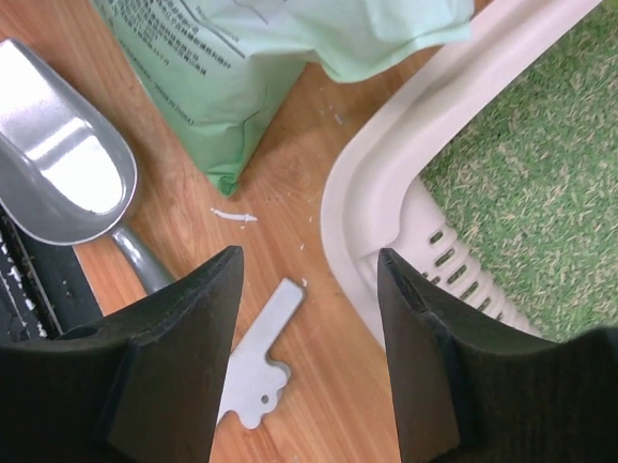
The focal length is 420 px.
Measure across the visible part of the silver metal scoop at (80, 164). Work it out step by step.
Physical size ~ 8.1 cm
Edges: (21, 227), (115, 129)
Apparent size = sqrt((115 - 21)**2 + (227 - 129)**2) = 136 px
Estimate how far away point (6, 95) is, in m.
0.265
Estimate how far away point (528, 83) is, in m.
0.328
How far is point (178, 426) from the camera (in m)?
0.087
